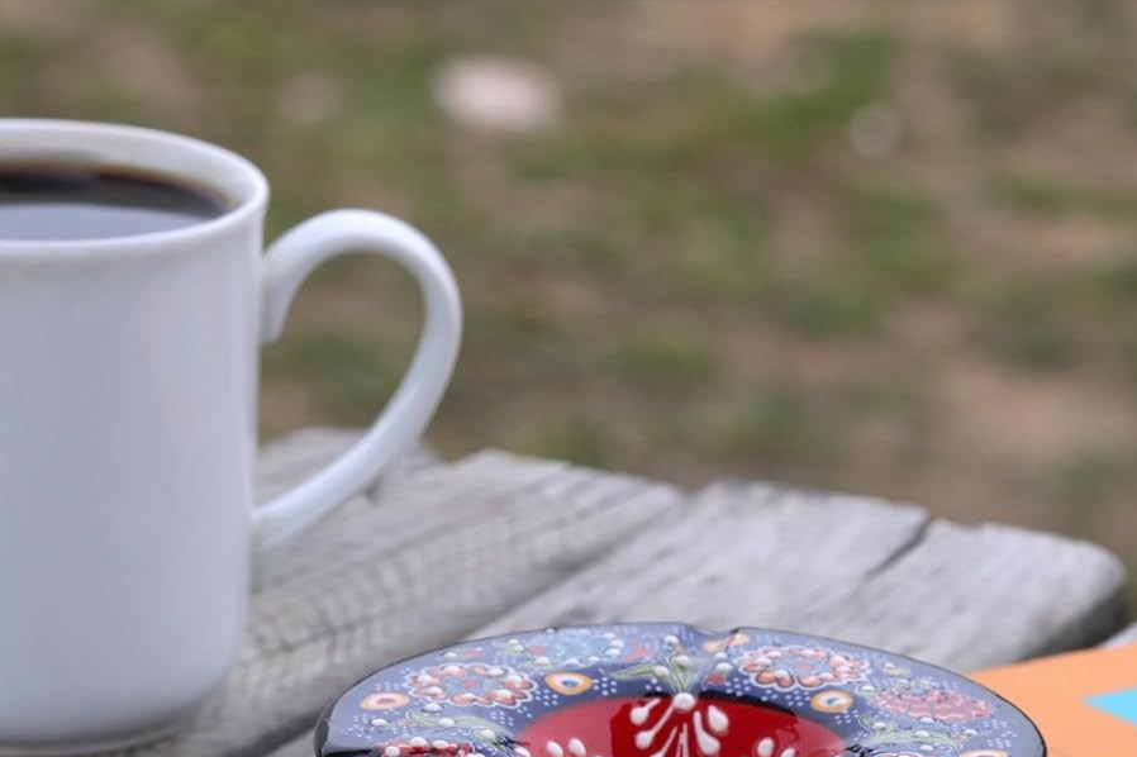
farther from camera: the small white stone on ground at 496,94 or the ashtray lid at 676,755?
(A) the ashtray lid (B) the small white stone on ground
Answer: (B) the small white stone on ground
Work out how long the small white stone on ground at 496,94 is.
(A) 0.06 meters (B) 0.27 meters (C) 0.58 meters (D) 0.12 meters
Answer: (A) 0.06 meters
